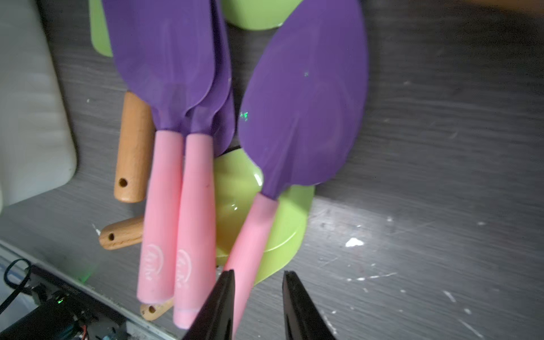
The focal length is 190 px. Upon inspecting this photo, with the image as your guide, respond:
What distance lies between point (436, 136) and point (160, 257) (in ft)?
0.57

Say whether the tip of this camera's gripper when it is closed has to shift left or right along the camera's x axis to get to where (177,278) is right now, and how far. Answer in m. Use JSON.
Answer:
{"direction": "left", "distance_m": 0.052}

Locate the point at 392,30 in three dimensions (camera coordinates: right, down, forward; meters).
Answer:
(0.068, -0.068, 0.099)

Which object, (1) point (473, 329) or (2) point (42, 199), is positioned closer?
(1) point (473, 329)

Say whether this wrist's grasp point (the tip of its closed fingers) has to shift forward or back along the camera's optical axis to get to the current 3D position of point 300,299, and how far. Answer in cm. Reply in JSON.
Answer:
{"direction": "back", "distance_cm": 2.4}

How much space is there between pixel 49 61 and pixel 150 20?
0.14 metres

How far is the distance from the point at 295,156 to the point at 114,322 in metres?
0.32

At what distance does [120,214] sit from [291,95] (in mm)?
216

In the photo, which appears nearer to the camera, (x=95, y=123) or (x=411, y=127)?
(x=411, y=127)

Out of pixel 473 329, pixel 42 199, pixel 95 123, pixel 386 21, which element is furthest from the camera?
pixel 42 199

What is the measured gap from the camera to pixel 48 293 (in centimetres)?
29.9

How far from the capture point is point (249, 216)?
0.409 feet

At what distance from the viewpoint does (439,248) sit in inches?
4.66

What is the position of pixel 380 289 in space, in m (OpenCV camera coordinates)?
(0.085, 0.080, 0.137)

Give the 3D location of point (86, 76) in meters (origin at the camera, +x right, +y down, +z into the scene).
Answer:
(-0.160, -0.080, 0.173)

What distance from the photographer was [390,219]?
12.3 centimetres

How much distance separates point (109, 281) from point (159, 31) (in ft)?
0.96

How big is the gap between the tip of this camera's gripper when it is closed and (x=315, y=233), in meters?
0.06

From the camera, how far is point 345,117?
0.322ft

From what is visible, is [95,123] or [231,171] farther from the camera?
[95,123]

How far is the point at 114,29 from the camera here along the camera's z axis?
0.12 meters

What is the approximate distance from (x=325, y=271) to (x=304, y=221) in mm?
49

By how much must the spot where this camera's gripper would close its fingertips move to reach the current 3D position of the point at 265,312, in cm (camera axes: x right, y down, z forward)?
(0.2, 7.3, 8.3)

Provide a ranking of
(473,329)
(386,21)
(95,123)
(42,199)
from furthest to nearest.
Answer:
(42,199), (95,123), (473,329), (386,21)

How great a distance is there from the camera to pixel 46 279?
289 millimetres

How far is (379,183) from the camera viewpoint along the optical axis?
4.72 inches

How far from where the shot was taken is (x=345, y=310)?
0.493ft
